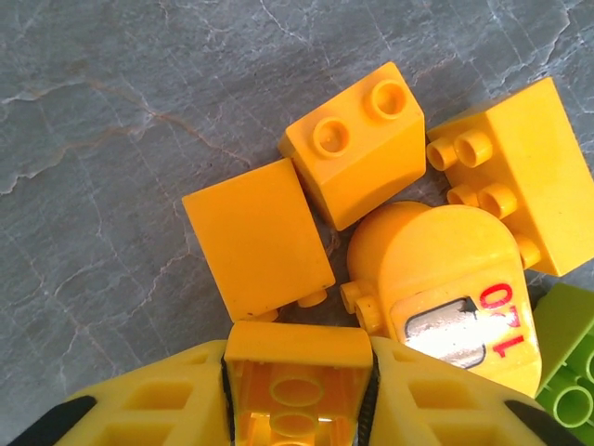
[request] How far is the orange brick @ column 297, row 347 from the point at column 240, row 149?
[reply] Roughly 6.4 cm
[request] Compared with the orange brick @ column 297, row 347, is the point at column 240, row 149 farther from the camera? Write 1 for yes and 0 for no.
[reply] 1
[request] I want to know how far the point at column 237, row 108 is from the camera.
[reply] Roughly 11.2 cm
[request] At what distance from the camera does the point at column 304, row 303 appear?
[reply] Roughly 10.7 cm
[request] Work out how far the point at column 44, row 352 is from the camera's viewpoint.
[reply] Roughly 11.1 cm
